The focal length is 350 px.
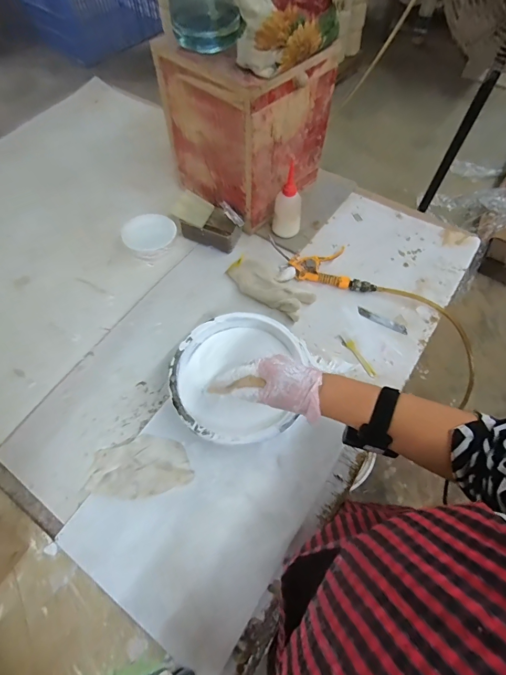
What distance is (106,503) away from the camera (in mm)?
543

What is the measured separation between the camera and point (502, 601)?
0.187m

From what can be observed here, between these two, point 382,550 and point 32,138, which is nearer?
point 382,550

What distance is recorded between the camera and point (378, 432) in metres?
0.422

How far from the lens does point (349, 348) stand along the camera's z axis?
67.6 centimetres

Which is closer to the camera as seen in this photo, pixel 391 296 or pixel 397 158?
pixel 391 296

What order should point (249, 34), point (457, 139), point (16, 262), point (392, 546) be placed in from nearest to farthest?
point (392, 546) → point (249, 34) → point (16, 262) → point (457, 139)

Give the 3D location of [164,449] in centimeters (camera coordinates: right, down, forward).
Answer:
(-14.7, 18.6, 58.1)

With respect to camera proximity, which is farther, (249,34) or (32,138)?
(32,138)

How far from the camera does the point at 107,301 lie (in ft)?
2.383

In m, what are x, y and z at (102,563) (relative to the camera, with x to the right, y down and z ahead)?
(-0.220, 0.330, 0.513)

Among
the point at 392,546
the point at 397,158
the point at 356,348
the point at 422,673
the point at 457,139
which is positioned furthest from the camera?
the point at 397,158

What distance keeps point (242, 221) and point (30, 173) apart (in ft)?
2.050

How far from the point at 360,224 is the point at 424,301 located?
0.865 ft

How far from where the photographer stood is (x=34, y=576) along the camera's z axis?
51.0 centimetres

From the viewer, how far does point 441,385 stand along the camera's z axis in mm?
1357

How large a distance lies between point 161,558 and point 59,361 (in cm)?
39.6

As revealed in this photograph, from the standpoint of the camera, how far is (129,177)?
88.0 cm

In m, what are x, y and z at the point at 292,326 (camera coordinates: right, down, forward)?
(0.079, -0.022, 0.697)

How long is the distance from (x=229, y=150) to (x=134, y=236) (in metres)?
0.265

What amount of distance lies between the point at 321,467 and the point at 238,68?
2.218 ft

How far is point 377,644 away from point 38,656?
0.513 metres

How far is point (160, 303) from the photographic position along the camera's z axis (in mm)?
726
